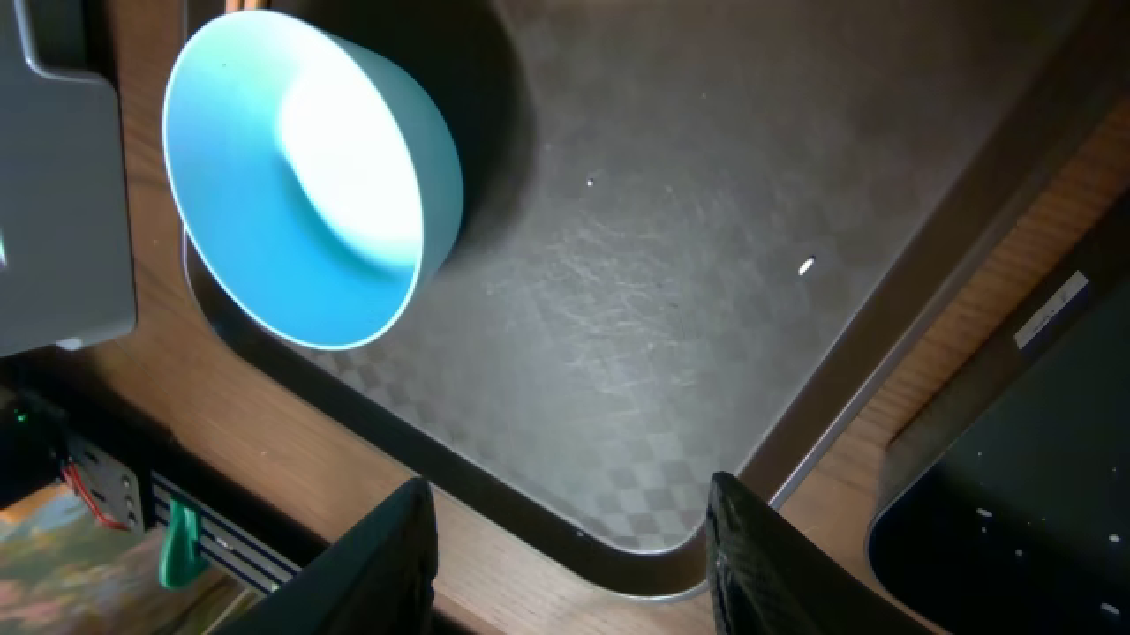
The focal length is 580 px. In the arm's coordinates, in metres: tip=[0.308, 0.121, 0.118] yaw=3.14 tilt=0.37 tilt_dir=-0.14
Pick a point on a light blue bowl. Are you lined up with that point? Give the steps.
Light blue bowl: pixel (311, 159)
Going straight down, the gripper lands at: (692, 287)
Gap right in the picture: about -0.169 m
Gap up in the picture: about 0.039 m
Picture right, in the arm's axes = (cos(yaw), sin(yaw)) = (cos(3.14), sin(3.14)) = (-1.000, 0.002)
Picture up, in the arm's axes = (-sin(yaw), cos(yaw)) = (-0.002, -1.000)
Move = gap right * picture right + gap up * picture up = -0.169 * (-1.000, 0.002) + 0.039 * (-0.002, -1.000) = (0.169, -0.039) m
Target = tip + move = (0.308, 0.121) + (0.169, -0.039) = (0.477, 0.082) m
Length of the move = sqrt(0.169^2 + (-0.039)^2) = 0.173 m
Lined up (within 0.02 m)? 0.173 >= 0.02, so no
